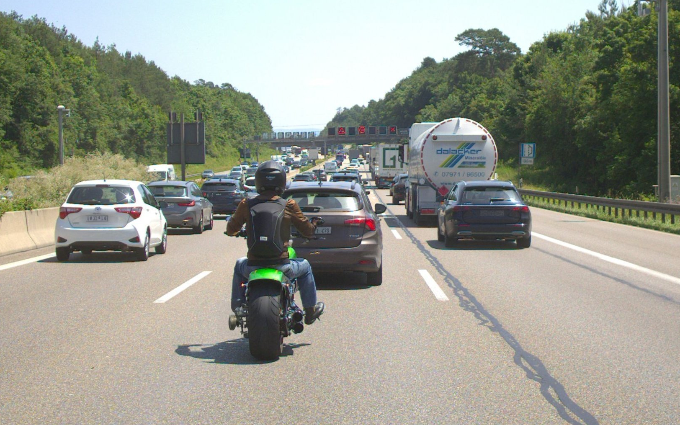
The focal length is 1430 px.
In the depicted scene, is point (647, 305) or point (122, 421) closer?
point (122, 421)

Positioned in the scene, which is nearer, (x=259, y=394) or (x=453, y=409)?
(x=453, y=409)

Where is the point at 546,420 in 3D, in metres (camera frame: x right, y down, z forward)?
(1.30, 1.30, 9.04)

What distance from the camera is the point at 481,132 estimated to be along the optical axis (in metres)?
43.7

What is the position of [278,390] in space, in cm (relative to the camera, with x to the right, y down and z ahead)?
(-44, 127, 1033)

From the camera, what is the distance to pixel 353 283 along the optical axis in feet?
67.5

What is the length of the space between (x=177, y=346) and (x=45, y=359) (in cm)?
146

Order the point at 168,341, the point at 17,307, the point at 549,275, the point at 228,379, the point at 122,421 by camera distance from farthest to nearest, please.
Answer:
the point at 549,275, the point at 17,307, the point at 168,341, the point at 228,379, the point at 122,421

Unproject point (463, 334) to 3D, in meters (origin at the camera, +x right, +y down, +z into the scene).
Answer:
(1.21, 1.19, 14.08)

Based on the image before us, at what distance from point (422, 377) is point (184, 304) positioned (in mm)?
6838

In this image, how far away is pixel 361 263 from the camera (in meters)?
19.3

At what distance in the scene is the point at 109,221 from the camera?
1012 inches

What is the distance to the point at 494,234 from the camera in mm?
30510

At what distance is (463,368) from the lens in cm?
1152

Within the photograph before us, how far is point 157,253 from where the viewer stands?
2602 centimetres

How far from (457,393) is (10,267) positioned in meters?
15.5

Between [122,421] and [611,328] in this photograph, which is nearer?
[122,421]

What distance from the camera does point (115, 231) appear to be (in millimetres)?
25673

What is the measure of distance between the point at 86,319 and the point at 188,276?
6.53m

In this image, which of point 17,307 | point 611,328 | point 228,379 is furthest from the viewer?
point 17,307

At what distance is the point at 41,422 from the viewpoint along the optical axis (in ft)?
29.9

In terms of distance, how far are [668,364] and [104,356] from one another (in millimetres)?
4734

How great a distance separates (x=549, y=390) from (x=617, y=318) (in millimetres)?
5497
